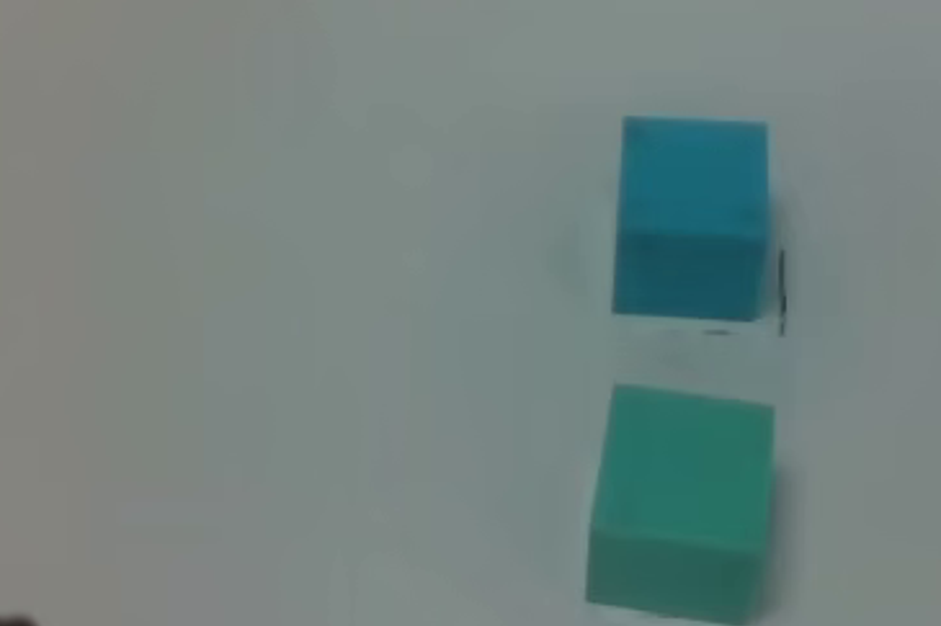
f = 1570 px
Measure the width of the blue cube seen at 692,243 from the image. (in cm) 3.9 cm
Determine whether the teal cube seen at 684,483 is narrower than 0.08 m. yes
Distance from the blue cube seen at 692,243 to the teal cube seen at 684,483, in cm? 7.6 cm
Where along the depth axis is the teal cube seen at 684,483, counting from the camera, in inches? 14.5 in
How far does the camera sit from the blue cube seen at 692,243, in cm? 41.7 cm
